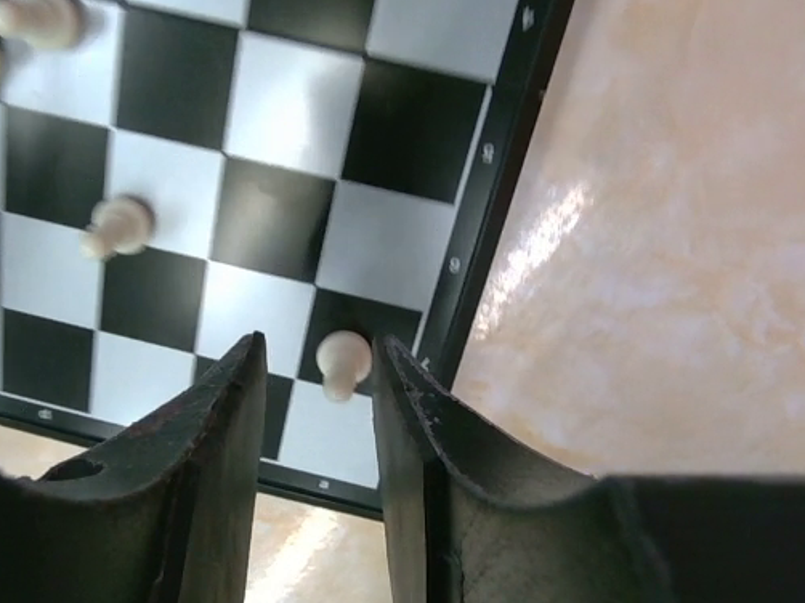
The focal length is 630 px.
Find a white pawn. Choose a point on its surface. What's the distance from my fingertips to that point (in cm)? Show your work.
Where the fingertips would meet: at (319, 347), depth ~ 14.9 cm
White pawn: at (343, 352), depth ~ 18.0 cm
Ahead = object depth - fingertip depth = 18.0 - 14.9 = 3.1 cm
Right of the fingertips ~ 0.6 cm
Down from the fingertips ~ 0.6 cm
Straight-line distance = sqrt(ahead**2 + right**2 + down**2) = sqrt(3.1**2 + 0.6**2 + 0.6**2) = 3.2 cm
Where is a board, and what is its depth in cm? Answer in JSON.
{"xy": [297, 72], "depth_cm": 16.0}
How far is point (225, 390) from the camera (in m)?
0.104
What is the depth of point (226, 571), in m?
0.092
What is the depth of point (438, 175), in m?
0.166
